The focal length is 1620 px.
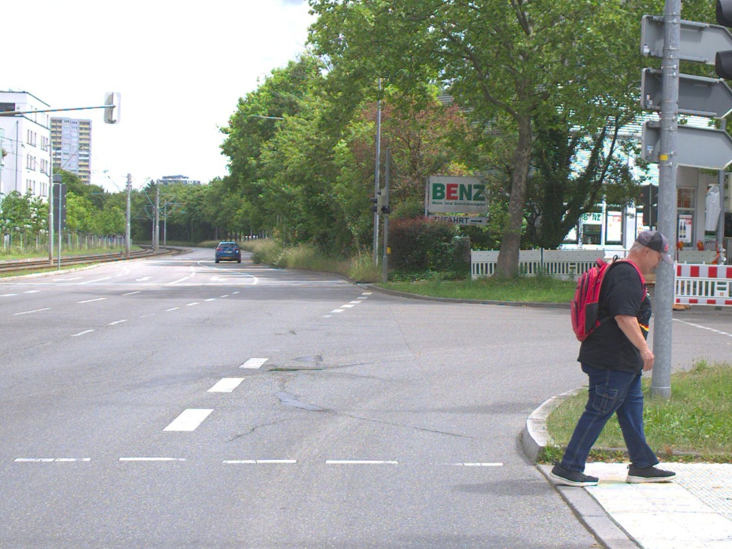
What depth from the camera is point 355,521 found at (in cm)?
898

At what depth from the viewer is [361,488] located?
33.2ft

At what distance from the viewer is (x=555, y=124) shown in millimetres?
49792

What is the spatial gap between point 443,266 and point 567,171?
5235mm

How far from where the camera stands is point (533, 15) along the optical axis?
4660cm

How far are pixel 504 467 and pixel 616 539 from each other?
2789mm

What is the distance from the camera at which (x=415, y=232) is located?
53339mm

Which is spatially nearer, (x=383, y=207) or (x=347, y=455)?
(x=347, y=455)

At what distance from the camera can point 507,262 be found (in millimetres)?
49366

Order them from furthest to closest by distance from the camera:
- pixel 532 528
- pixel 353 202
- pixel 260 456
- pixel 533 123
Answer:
pixel 353 202 > pixel 533 123 > pixel 260 456 > pixel 532 528

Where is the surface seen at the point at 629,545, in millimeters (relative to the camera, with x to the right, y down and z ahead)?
(1322, 1352, 8111)

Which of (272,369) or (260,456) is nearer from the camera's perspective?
(260,456)

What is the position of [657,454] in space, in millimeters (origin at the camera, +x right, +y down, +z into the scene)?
(1787, 1097, 9937)

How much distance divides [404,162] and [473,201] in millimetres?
4472

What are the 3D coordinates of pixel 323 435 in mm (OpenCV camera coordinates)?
(-334, 1254, 12661)

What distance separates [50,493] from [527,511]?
9.42ft

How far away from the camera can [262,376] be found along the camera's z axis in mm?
17523

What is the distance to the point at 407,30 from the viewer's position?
1644 inches

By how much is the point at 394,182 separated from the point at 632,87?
1426 centimetres

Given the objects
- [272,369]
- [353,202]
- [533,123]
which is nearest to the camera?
[272,369]

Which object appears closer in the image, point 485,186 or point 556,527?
point 556,527

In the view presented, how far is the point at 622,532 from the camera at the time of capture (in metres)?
8.57

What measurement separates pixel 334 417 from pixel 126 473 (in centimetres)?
365
